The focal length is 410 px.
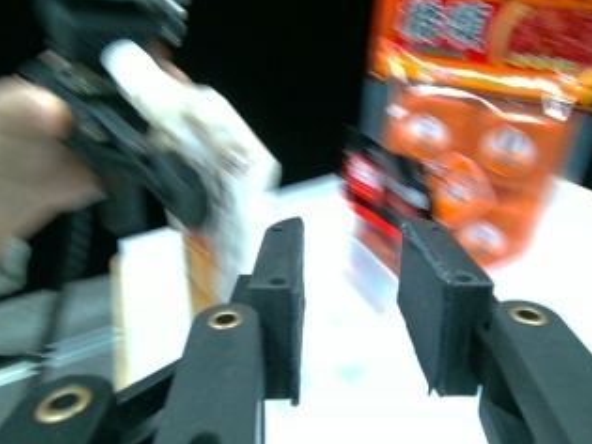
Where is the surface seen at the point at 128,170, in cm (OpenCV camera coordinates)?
(-7.8, -2.4, 19.6)

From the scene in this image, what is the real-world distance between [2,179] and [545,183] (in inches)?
15.29

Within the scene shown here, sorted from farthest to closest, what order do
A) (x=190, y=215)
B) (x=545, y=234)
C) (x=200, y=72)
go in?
(x=200, y=72) > (x=545, y=234) > (x=190, y=215)

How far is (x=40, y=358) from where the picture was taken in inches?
50.67

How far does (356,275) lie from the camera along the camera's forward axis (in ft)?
1.192

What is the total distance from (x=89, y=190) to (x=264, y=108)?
1030 millimetres

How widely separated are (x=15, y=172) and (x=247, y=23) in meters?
1.014

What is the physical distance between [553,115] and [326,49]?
103.6cm

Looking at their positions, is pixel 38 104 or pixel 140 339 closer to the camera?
pixel 38 104

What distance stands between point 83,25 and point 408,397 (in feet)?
0.951

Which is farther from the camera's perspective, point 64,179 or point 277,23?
point 277,23

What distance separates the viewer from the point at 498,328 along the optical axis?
66 millimetres

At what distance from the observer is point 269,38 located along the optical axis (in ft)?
3.823

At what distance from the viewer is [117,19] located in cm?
21.2

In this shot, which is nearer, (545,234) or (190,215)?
(190,215)

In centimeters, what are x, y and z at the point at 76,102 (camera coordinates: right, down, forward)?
(-10.8, -5.9, 20.6)

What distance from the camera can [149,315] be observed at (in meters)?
0.377

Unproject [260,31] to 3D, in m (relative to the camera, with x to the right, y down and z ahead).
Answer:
(-0.098, -0.534, 1.146)

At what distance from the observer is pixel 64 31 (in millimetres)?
202

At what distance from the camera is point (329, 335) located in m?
0.332

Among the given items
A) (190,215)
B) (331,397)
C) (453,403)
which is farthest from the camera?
(331,397)

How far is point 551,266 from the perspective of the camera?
0.376 m
